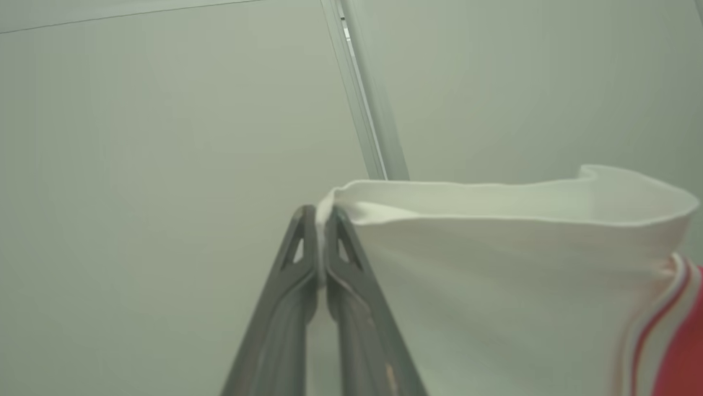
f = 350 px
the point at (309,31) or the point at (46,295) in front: point at (46,295)
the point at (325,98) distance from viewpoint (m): 0.604
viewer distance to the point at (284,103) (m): 0.581
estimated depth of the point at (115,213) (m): 0.486
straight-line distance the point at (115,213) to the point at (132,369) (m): 0.223
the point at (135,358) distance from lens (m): 0.480
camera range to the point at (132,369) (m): 0.477
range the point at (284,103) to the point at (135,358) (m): 0.444
